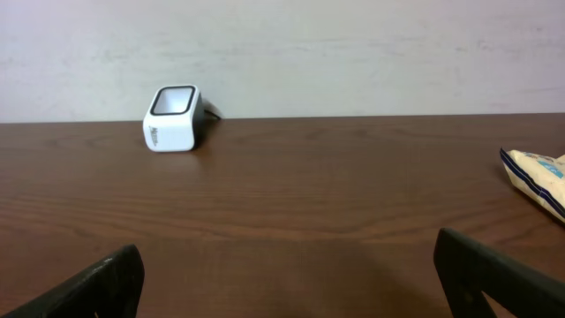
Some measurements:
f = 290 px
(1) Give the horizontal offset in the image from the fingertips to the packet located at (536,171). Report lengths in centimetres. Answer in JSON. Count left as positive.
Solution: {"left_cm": -29.4}
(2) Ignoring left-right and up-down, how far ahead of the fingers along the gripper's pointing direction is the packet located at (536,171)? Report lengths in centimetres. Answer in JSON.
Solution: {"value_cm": 22.1}
